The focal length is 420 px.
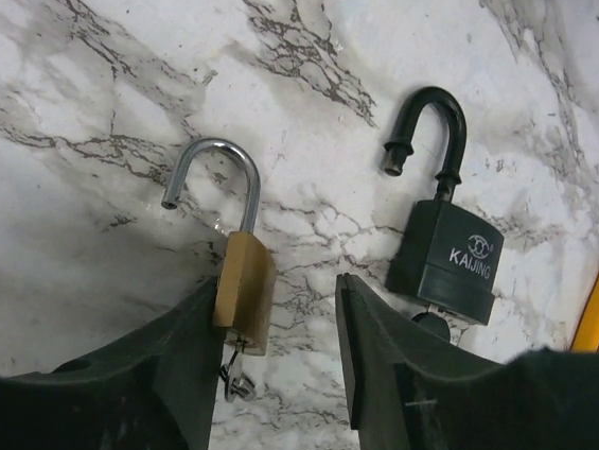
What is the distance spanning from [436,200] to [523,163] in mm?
103

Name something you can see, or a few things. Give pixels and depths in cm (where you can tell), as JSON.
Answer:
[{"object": "black padlock", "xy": [446, 259], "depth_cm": 18.8}, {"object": "small brass padlock", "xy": [245, 289], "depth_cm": 12.5}, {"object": "silvery key", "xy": [234, 379]}]

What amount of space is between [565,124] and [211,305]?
0.913ft

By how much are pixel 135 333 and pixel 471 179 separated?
7.78 inches

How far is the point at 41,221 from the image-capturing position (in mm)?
121

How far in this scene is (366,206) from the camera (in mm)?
190

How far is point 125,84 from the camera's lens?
5.08 inches

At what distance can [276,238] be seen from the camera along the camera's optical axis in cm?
16.5

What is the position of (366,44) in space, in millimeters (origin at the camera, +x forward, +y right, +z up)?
(180, 29, 78)

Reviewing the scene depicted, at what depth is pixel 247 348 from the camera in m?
0.139

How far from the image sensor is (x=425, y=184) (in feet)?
0.690

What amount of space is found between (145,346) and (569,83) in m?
0.315

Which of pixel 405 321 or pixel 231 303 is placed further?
pixel 231 303

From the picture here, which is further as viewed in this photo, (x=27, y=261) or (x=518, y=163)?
(x=518, y=163)

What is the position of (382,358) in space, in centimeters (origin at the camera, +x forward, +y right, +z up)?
(7.6, 1.5, -2.4)

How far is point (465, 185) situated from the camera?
0.751 ft

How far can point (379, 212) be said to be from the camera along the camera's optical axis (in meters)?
0.195

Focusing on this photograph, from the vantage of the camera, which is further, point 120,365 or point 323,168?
point 323,168
